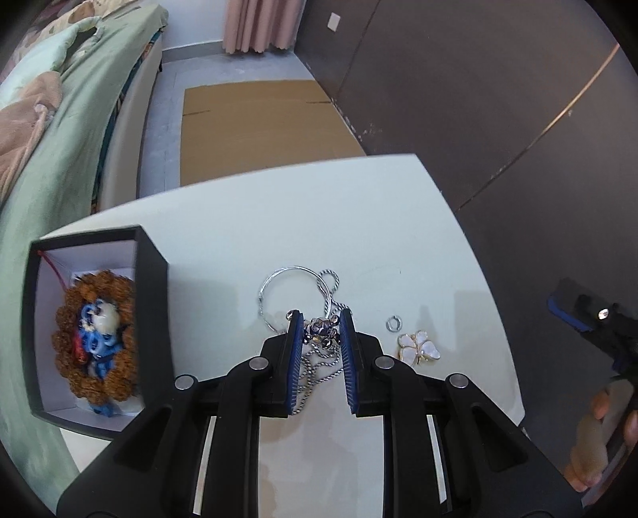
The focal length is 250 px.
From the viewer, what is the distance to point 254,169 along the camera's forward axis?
755mm

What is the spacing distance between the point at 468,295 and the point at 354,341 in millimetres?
182

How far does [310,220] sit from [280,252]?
38 millimetres

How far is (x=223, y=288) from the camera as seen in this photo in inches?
6.48

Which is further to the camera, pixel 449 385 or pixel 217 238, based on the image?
pixel 217 238

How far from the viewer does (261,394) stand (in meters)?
0.068

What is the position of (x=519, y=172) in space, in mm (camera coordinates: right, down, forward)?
(460, -192, 397)

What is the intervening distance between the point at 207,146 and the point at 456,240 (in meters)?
0.836

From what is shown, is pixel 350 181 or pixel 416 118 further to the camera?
pixel 416 118

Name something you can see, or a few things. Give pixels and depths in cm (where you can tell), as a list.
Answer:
- brown bead bracelet [96,339]
- table [280,224]: 19.5 cm

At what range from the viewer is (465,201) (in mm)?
568

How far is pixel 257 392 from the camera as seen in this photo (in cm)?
6.8

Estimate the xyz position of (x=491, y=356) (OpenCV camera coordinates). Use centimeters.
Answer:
(17.9, 10.4, 19.3)

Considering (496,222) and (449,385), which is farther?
(496,222)

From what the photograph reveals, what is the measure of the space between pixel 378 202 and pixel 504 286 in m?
0.521

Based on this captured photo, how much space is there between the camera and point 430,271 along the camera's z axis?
0.214m

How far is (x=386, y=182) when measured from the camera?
0.242 meters

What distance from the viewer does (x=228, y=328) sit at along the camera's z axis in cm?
15.5
